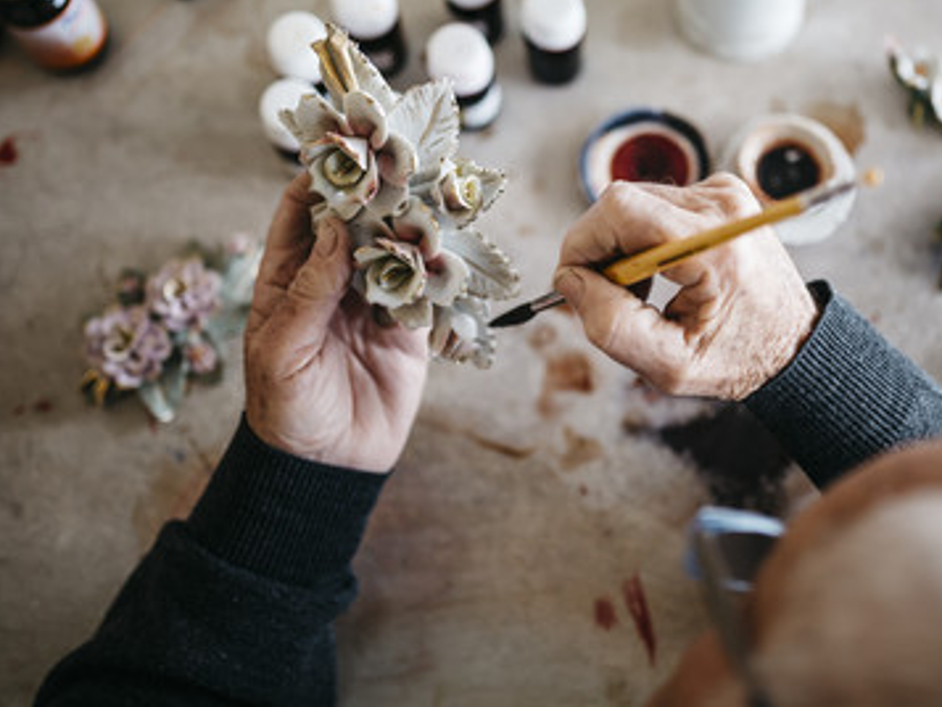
[request] Now determine: the spot at column 489, row 523 or the ceramic flower sculpture at column 405, row 199, which is farther from the camera?
[reply] the spot at column 489, row 523
[request] 0.2 m: is the paintbrush at column 682, row 249 farther than that from the camera?
[reply] yes
[request] Depth of the small paint bottle at column 38, row 1 from the viewer? A rough figure will do.
[reply] 0.56 m
[request] Let me know the depth of the spot at column 895, row 32. A rough figure will do.
[reply] 0.64 m
[request] How far away does the spot at column 167, row 96 sit from the point where this was shot? A rough figure will do.
[reply] 0.62 m
[request] is the spot at column 40, row 185 closer than 0.26 m to the camera
[reply] no
